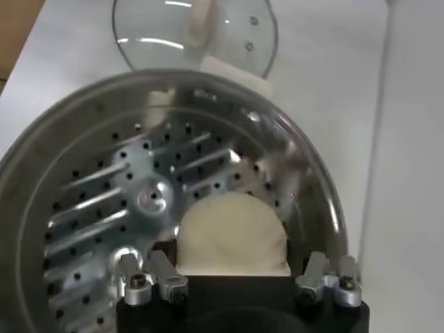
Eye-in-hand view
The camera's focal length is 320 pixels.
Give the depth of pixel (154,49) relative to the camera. 510 mm
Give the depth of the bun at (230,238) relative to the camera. 217 mm
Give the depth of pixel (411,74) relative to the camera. 539 mm
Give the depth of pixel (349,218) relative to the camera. 519 mm
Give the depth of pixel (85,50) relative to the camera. 489 mm
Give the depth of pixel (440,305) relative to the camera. 363 mm
